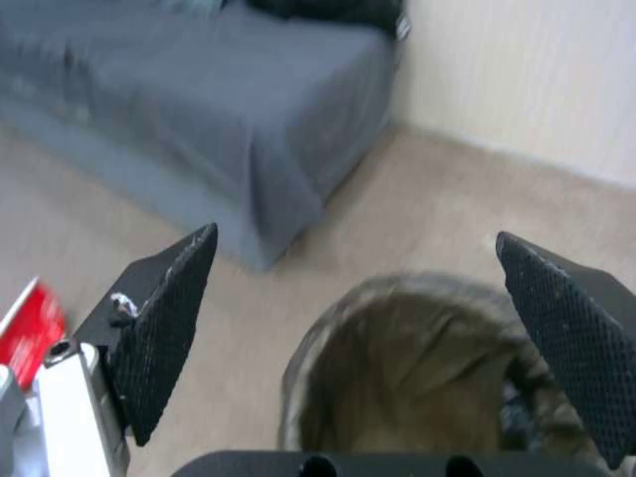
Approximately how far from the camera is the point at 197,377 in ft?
1.846

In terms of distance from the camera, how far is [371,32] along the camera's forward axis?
0.849m

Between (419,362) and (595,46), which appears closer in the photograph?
(419,362)

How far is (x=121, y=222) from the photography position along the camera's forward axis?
32.58 inches

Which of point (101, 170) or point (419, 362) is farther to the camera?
point (101, 170)

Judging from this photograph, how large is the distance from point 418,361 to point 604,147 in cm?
93.3

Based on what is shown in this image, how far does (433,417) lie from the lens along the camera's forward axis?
0.414 metres

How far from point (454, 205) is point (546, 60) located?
41.1 cm

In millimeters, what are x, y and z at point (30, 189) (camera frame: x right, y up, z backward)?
(-817, 116, -921)

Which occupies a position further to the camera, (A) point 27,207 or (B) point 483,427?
(A) point 27,207

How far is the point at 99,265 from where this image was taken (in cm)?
73.0

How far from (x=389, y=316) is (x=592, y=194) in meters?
0.895

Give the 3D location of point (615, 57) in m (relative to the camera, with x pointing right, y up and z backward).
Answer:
(0.756, 0.357, -0.832)

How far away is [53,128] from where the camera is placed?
3.133 ft

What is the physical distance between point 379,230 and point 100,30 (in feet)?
2.590

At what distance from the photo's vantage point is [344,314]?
315mm

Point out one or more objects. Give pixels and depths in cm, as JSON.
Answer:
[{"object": "bin", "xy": [424, 371], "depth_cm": 38.0}]

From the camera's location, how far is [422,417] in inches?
16.58
